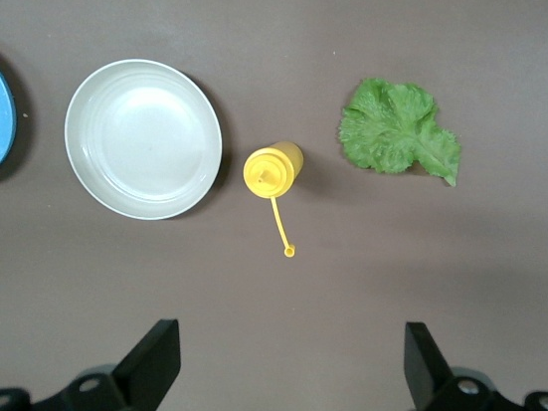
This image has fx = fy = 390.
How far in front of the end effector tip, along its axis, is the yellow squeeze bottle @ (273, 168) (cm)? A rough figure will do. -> 19 centimetres.
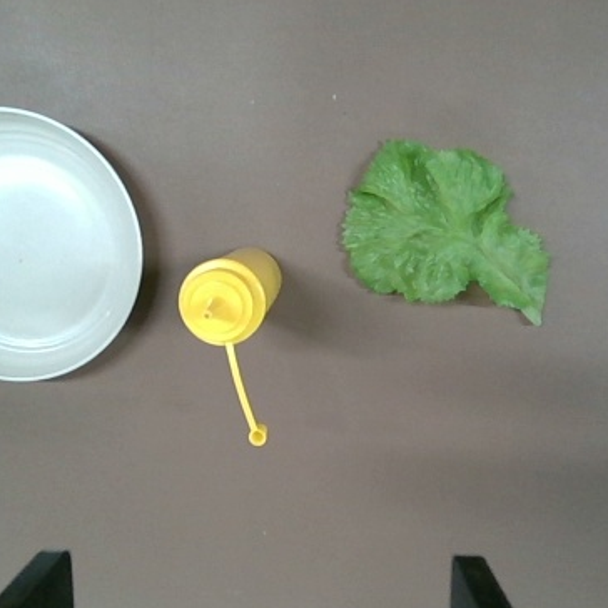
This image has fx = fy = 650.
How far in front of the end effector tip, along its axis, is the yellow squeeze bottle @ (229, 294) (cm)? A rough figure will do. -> 18 centimetres.
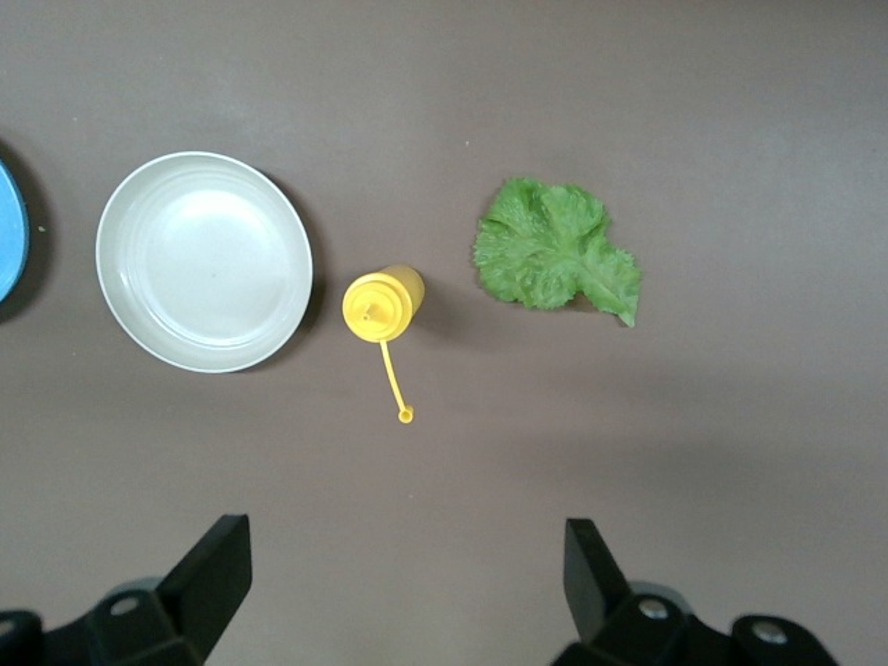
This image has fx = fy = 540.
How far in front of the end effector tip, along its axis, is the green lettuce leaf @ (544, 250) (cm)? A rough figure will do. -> 33 centimetres.
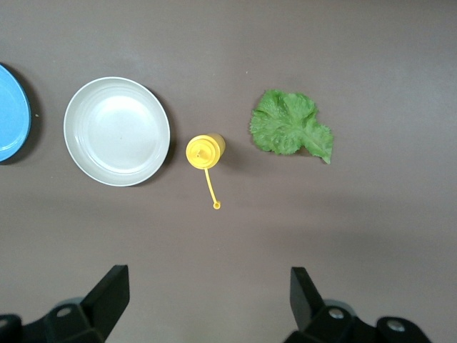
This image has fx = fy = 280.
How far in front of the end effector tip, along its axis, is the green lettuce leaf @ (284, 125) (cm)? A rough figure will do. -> 35 centimetres.
